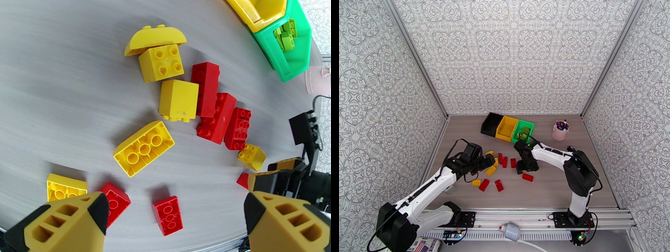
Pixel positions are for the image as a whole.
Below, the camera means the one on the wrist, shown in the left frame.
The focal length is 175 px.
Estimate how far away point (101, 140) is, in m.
0.180
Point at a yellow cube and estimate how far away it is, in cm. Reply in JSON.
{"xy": [178, 100], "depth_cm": 18.1}
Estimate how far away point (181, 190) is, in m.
0.238
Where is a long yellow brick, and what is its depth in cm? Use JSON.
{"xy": [144, 148], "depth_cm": 18.7}
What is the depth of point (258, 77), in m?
0.286
